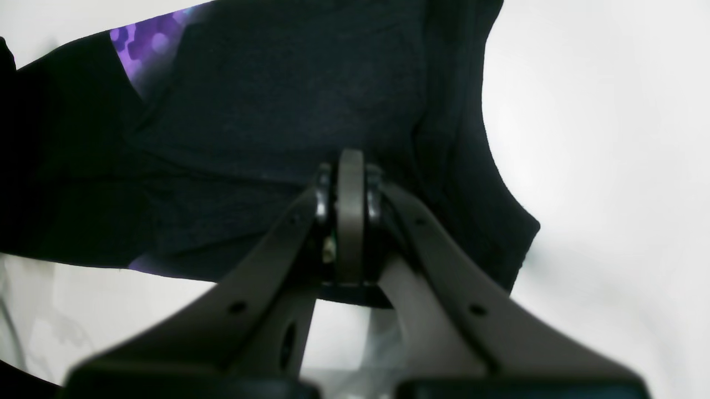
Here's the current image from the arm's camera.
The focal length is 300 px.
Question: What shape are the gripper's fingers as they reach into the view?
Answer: They are long and narrow, tapering toward the tips.

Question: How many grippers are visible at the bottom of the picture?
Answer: Just one.

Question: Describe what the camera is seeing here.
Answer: A dark piece of clothing with a purple patterned area lies loosely folded on a plain white surface. A black gripper extends up from the bottom edge over the fabric, and more dark material shows at the left side.

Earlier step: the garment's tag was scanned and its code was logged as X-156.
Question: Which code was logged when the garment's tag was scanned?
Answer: The logged code was X-156.

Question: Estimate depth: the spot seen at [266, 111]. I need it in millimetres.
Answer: 204 mm

